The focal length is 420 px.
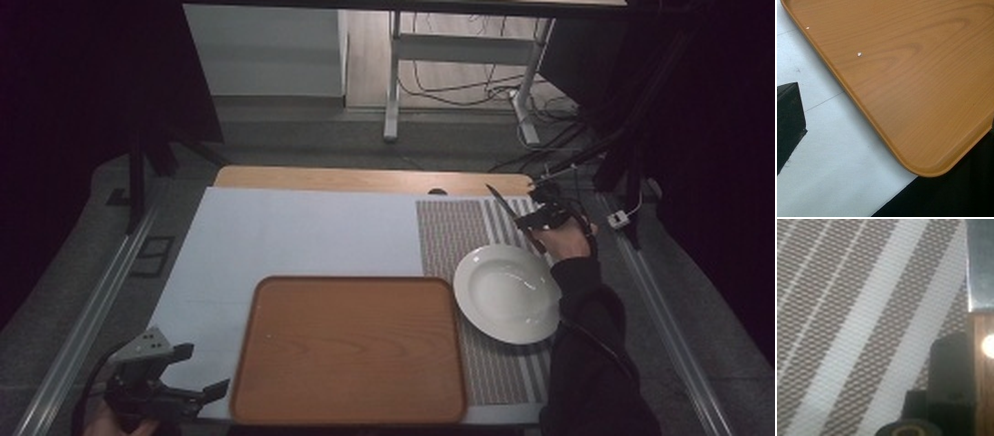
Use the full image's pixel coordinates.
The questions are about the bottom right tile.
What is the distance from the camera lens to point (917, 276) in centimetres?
16.1

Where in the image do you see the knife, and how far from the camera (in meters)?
[991,258], 0.095 meters

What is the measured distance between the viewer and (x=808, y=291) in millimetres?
168

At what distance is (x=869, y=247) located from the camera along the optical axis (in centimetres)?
16.9

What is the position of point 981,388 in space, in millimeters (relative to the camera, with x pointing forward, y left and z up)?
(90, -21, -13)

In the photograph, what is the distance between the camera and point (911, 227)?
168 mm

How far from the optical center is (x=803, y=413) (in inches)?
6.09

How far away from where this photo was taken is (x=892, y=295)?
16.1 cm

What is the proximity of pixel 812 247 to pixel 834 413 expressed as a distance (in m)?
0.07

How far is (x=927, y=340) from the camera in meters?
0.15

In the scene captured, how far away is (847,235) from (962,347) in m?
0.09

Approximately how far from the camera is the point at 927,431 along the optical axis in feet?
0.23

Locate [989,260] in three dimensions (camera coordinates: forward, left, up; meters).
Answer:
(0.095, -0.024, 0.015)
